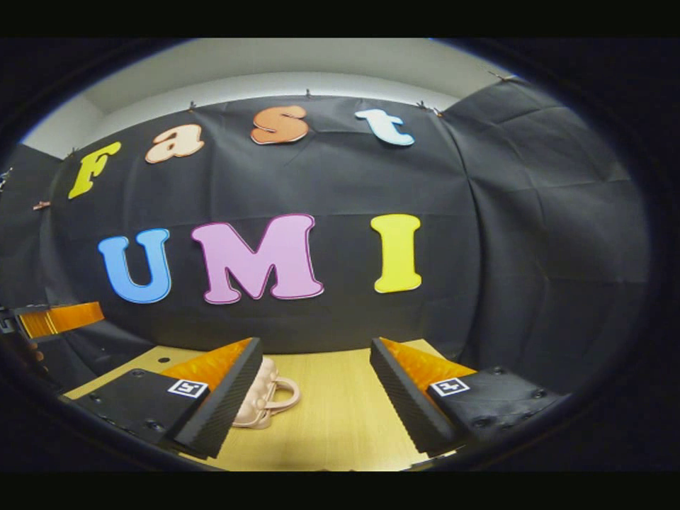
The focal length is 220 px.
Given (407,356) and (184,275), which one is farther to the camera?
(184,275)

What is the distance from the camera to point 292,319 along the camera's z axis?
619 mm

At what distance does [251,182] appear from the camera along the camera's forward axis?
543 mm

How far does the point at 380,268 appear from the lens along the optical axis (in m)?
0.646

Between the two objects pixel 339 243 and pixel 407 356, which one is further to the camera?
pixel 339 243

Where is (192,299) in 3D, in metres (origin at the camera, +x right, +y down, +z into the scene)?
(-0.469, 0.157, 0.552)

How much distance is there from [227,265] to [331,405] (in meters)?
0.532

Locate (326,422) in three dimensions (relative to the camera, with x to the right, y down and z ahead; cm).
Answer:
(-1.0, 44.0, 34.4)

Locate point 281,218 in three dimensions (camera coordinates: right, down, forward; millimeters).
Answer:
(-157, -116, 569)

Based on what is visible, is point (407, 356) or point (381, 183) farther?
point (381, 183)

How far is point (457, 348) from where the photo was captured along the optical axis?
2.593 ft

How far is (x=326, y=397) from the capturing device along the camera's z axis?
1.465ft

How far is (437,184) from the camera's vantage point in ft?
2.147

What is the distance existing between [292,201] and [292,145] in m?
0.210

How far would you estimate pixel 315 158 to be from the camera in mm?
571

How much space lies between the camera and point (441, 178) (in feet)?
2.152

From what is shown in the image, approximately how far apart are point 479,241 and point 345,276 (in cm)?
58.6

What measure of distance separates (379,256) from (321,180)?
30.4 cm

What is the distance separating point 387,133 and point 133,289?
3.653 feet

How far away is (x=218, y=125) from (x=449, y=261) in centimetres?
97.1

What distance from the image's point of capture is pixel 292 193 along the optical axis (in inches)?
22.48
